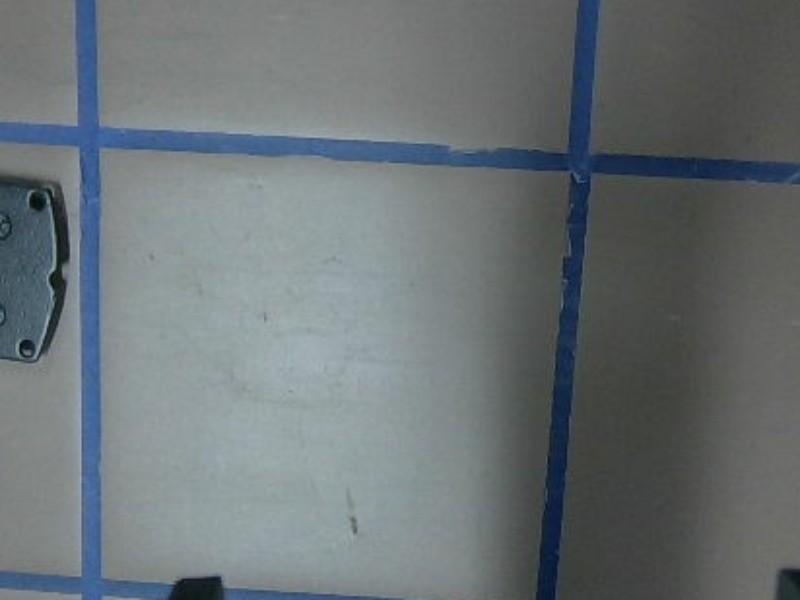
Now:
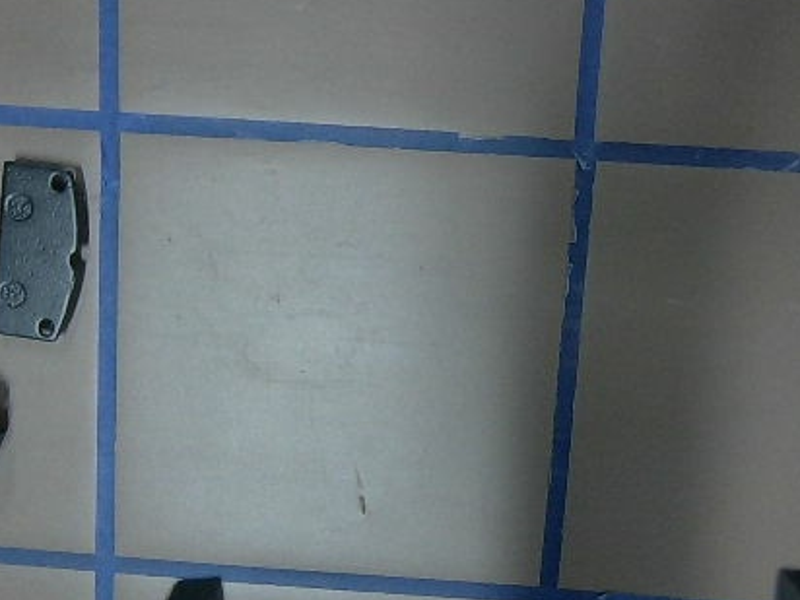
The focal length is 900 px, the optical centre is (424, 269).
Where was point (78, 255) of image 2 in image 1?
[58, 274]
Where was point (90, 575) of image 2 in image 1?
[76, 599]
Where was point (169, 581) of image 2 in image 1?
[161, 599]
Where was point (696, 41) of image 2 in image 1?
[693, 49]
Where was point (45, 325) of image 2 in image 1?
[26, 346]
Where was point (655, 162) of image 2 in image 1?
[652, 174]
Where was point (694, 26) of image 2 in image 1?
[691, 33]
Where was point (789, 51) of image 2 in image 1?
[790, 58]
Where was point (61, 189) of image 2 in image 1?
[39, 207]
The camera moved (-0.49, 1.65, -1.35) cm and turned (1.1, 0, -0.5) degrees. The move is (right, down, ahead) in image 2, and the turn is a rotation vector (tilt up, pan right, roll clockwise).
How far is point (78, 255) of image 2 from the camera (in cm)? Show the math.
Match in image 1: (58, 274)
Lens distortion: small
Corrected for the turn = (58, 274) rotated by (-1.1, 0, 0.5) degrees = (58, 288)
Parallax in y = 288 - 255 = 33 px
Pixels from centre = 288 - 269 = 19 px
Depth = (focal length × move down - pixels from centre × move ahead) / parallax = (900 × 1.65 - 19 × (-1.35)) / 33 = (1485 - (-25.65)) / 33 = 1510.65 / 33 = 45.8 cm
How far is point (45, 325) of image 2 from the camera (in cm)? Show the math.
Match in image 1: (26, 346)
Lens distortion: small
Corrected for the turn = (26, 346) rotated by (-1.1, 0, 0.5) degrees = (25, 360)
Parallax in y = 360 - 325 = 35 px
Pixels from centre = 360 - 269 = 91 px
Depth = (focal length × move down - pixels from centre × move ahead) / parallax = (900 × 1.65 - 91 × (-1.35)) / 35 = (1485 - (-122.85)) / 35 = 1607.85 / 35 = 45.9 cm
